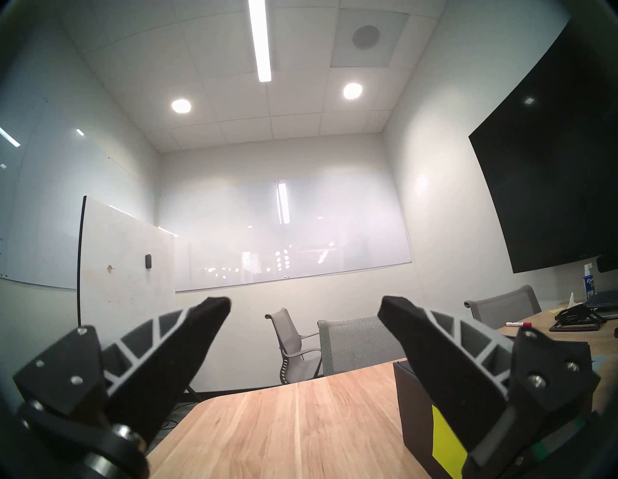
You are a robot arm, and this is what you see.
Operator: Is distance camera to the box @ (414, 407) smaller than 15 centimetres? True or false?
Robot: false
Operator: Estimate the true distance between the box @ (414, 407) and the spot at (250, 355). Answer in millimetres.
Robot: 2412 millimetres
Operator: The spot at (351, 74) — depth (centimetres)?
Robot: 216.1 centimetres
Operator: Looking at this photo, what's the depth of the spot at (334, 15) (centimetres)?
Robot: 154.8 centimetres
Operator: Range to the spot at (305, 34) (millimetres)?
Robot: 1694 millimetres
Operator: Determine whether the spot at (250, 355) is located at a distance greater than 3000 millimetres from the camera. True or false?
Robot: false
